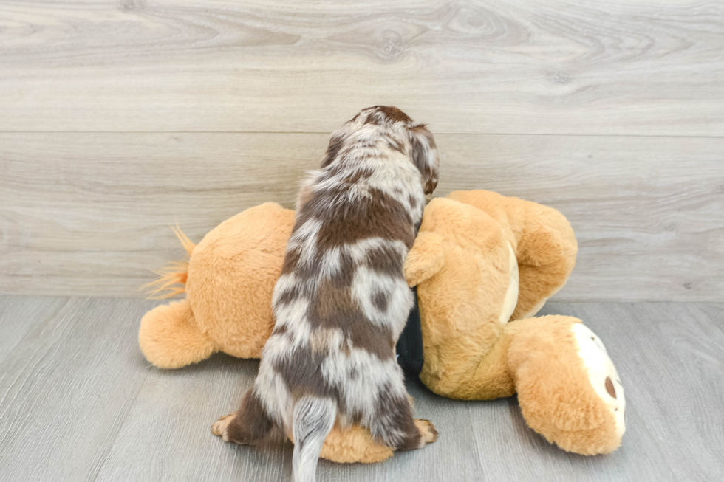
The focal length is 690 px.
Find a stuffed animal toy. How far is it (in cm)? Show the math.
Location: (456, 316)
Opposite edges: (154, 283), (600, 342)
Size in the image = √((600 - 154)² + (342 - 283)²) = 450 px
True size ≈ 44.0 cm
Depth = focal length × true size / size in the image = 690 × 44.0 / 450 = 67.5 cm
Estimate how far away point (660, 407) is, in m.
0.691
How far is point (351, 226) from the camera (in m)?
0.614
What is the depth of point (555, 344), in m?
0.642
